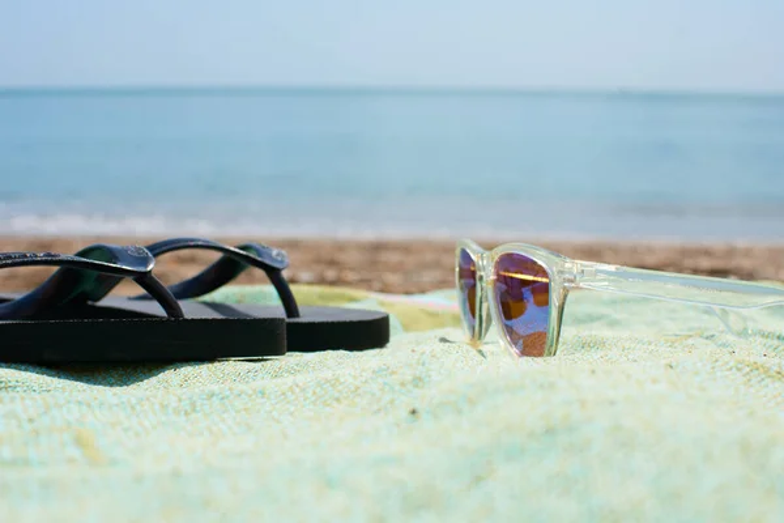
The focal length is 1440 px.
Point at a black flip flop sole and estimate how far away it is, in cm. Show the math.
Location: (298, 328)
Opposite edges: (94, 305), (387, 334)
Span in pixels = √((387 − 94)² + (334 − 305)²) = 294 px
Actual span ≈ 13.2 cm
Distance from the camera = focal length × actual span ÷ span in pixels = 1440 × 13.2 ÷ 294 = 64.7 cm
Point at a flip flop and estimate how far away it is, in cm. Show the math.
Location: (272, 264)
Opposite edges: (99, 277), (387, 330)
Span in pixels = √((387 − 99)² + (330 − 277)²) = 293 px
Actual span ≈ 13.4 cm
Distance from the camera = focal length × actual span ÷ span in pixels = 1440 × 13.4 ÷ 293 = 65.9 cm
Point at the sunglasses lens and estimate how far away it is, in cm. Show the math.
Location: (523, 302)
Opposite edges: (514, 253), (532, 354)
Span in pixels = √((532 − 514)² + (354 − 253)²) = 103 px
Actual span ≈ 4.2 cm
Distance from the camera = focal length × actual span ÷ span in pixels = 1440 × 4.2 ÷ 103 = 58.7 cm
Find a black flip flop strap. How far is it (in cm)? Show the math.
Location: (229, 268)
Opposite edges: (147, 247), (285, 279)
Span in pixels = √((285 − 147)² + (279 − 247)²) = 142 px
Actual span ≈ 6.8 cm
Distance from the camera = focal length × actual span ÷ span in pixels = 1440 × 6.8 ÷ 142 = 69.0 cm
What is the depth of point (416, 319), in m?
0.785
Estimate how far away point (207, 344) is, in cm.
56.4
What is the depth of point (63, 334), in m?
0.542
